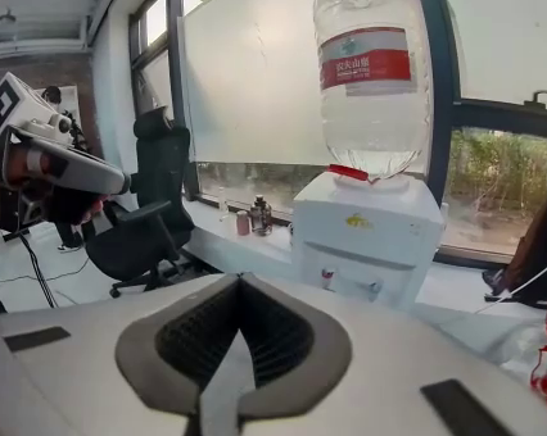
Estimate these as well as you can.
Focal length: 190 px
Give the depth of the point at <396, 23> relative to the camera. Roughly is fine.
Roughly 0.21m
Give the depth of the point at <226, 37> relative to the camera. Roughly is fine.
Roughly 0.93m
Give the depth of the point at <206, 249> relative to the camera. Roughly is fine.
Roughly 1.33m
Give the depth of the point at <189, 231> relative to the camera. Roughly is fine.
Roughly 1.10m
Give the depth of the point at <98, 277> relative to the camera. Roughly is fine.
Roughly 1.21m
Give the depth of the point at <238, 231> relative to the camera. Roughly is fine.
Roughly 1.17m
